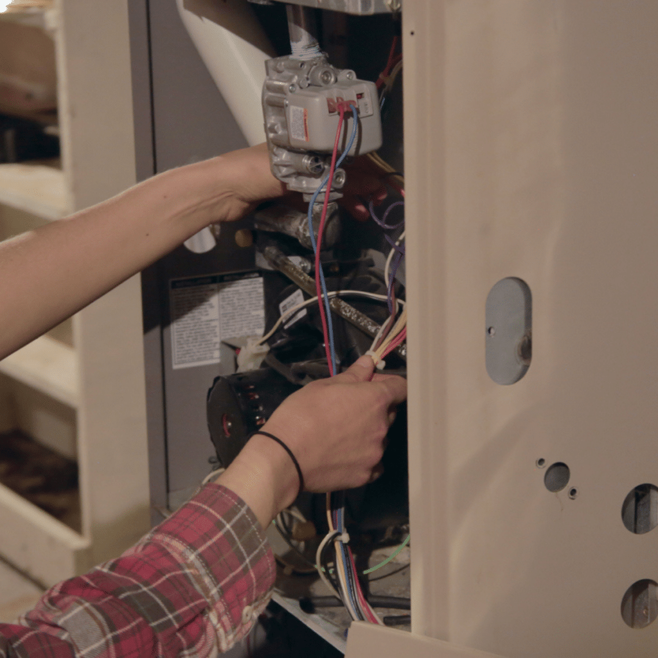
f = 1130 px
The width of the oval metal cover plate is 3.5 centimeters.
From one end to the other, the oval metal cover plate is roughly 8.2 centimeters.
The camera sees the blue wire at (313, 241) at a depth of 105.6 centimeters.
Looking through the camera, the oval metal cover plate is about 85.3 centimeters away.
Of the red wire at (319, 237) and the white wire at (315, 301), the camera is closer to the red wire.
